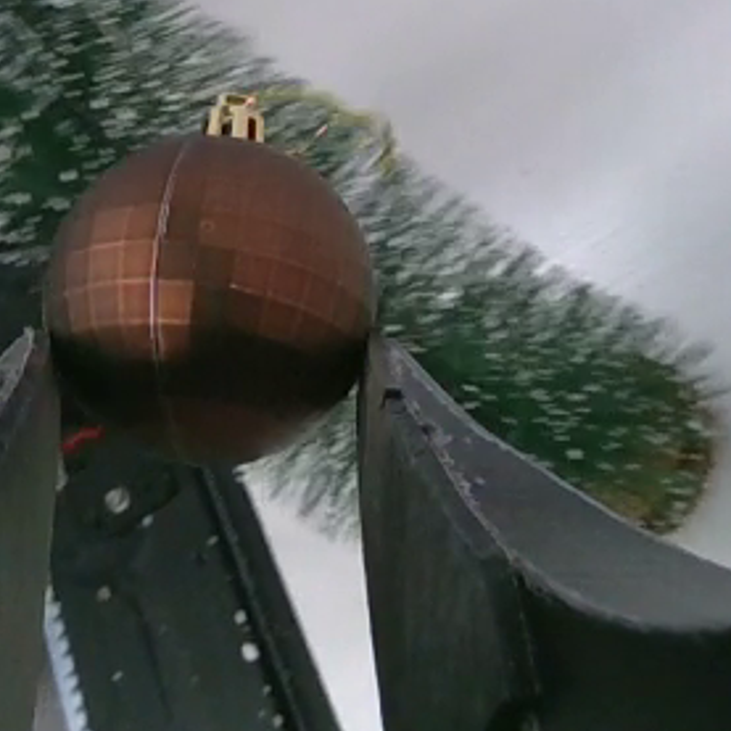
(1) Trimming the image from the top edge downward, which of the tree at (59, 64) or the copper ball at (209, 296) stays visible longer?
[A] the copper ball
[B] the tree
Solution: [A]
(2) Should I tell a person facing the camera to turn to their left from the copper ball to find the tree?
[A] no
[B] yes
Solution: [A]
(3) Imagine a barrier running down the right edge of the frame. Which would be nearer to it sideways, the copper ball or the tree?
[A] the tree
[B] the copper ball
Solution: [B]
